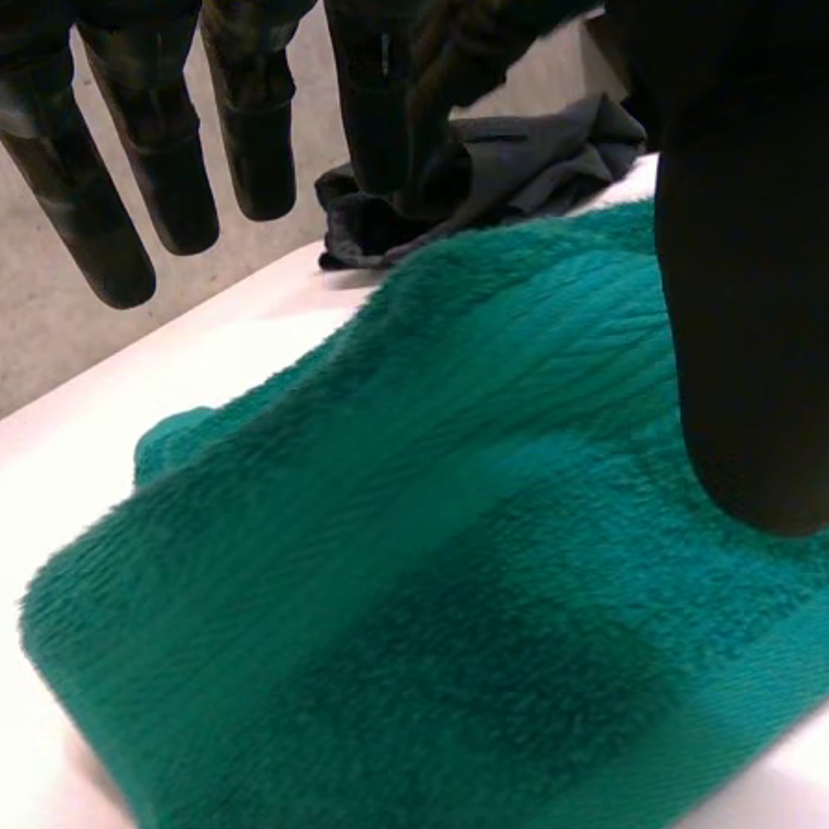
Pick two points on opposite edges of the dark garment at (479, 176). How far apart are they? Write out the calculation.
Physical size: about 26.4 cm
Edges: (329, 222), (640, 127)
Size in the image = sqrt((640 - 329)^2 + (222 - 127)^2) = 325 px
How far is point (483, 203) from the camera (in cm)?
48.8
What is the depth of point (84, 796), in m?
0.191
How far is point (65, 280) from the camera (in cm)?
71.3
